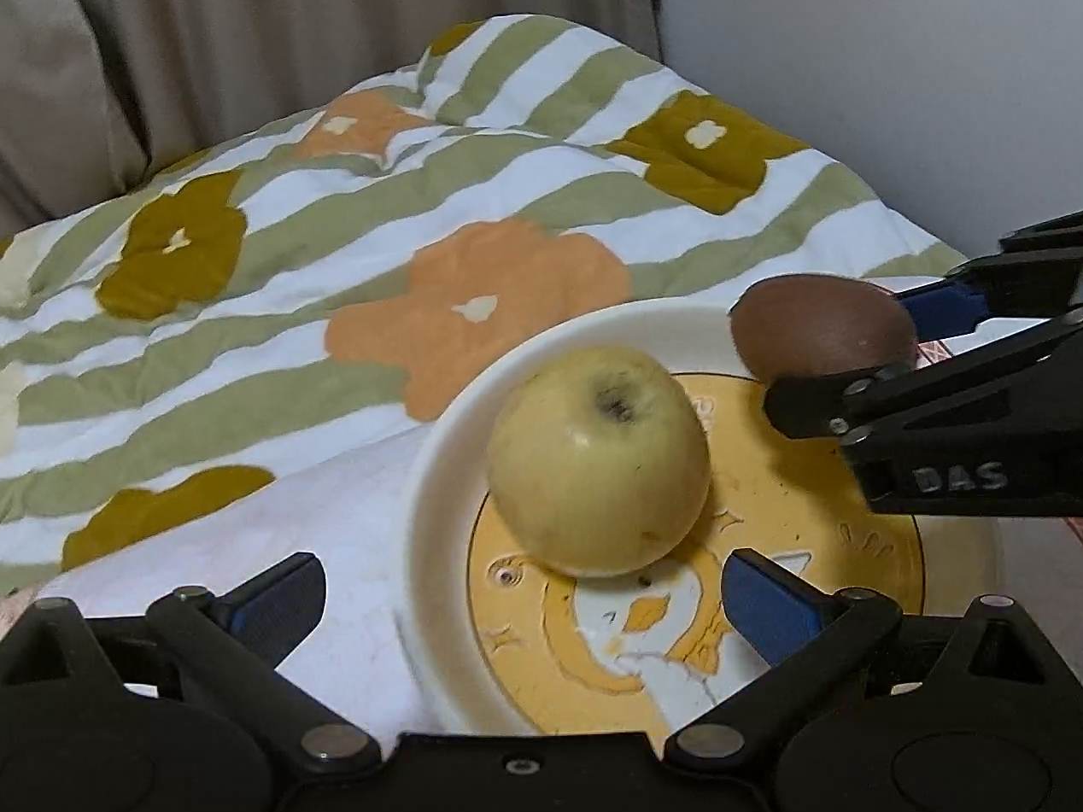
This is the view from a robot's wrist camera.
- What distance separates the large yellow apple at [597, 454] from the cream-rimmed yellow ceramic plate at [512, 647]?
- 7.3 cm
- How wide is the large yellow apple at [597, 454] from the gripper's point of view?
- 6.7 cm
